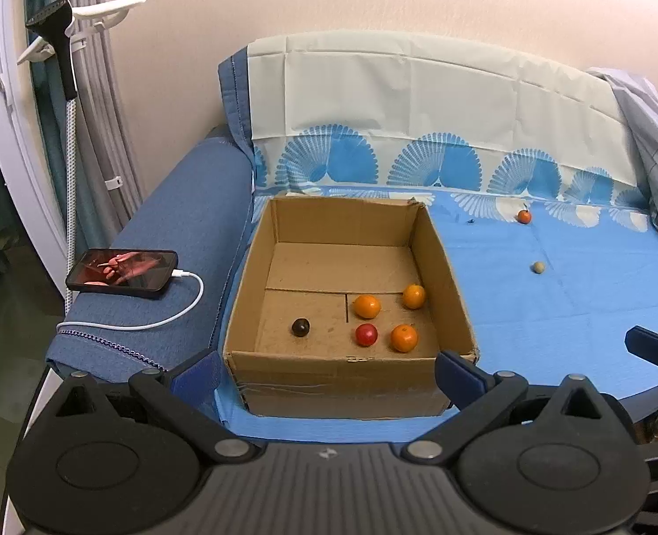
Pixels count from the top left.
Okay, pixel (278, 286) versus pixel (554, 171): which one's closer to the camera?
Pixel (278, 286) is the nearer one.
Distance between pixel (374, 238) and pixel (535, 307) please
Estimated: 34.4 cm.
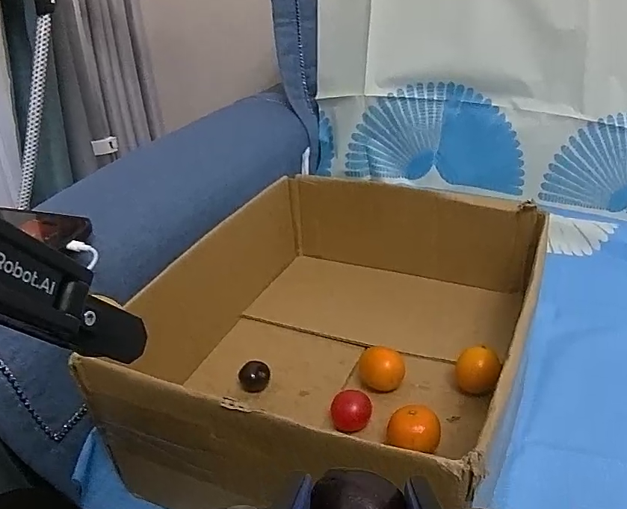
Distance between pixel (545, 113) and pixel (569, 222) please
Estimated: 15.9 cm.
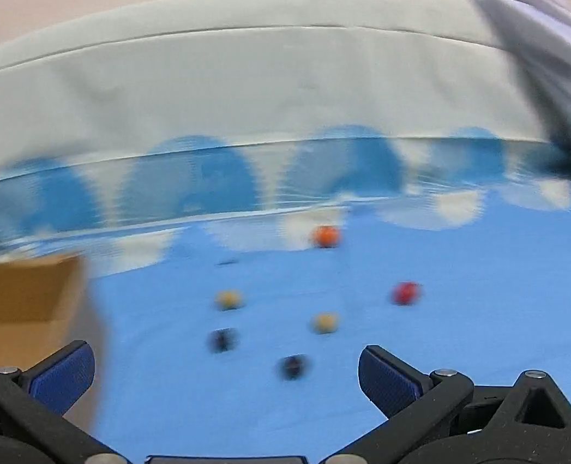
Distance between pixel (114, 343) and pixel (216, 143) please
Estimated: 39.4 cm.
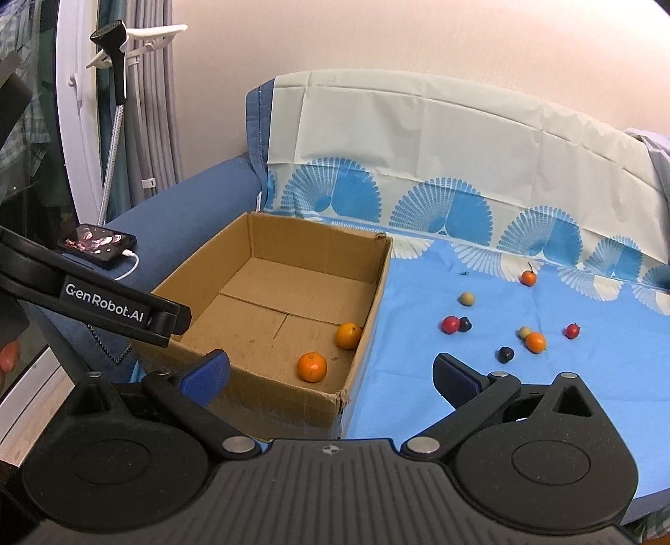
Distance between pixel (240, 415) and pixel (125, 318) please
Estimated: 24.9 cm.
